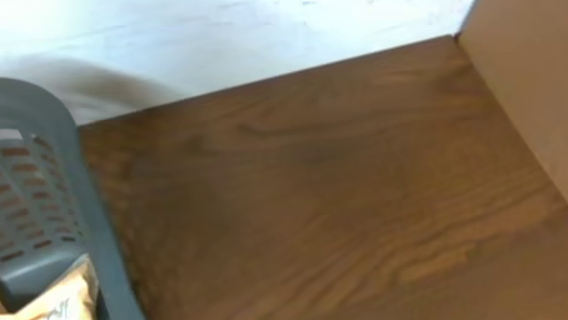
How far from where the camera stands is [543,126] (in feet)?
2.214

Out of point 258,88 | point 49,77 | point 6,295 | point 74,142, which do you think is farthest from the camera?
point 258,88

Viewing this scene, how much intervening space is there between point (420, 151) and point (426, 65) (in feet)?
0.540

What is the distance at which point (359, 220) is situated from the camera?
0.631 metres

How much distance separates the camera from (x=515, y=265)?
612 millimetres

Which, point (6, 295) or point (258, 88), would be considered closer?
point (6, 295)

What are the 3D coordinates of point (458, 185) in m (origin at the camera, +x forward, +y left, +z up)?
(0.668, -0.242, -0.037)

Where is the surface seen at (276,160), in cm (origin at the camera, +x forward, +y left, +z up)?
(66.8, 1.1, -0.2)

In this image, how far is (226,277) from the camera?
1.897 ft

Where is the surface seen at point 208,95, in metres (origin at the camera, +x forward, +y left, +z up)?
(0.718, 0.112, 0.094)

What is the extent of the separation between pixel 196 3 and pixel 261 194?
249mm

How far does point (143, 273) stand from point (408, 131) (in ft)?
1.374

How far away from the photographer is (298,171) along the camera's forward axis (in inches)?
26.08

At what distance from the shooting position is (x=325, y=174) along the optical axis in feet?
2.173

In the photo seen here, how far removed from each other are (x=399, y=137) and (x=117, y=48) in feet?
1.308

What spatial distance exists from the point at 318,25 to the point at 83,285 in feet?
1.473

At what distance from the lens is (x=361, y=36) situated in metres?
0.734

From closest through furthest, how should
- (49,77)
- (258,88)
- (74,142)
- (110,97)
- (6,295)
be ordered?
(74,142), (6,295), (49,77), (110,97), (258,88)

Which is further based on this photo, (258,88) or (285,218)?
(258,88)

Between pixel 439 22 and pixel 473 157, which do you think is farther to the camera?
pixel 439 22

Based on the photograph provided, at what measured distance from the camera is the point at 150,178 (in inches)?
25.25

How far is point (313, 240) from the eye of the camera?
611 millimetres

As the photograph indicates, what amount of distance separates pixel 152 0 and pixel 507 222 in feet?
1.728
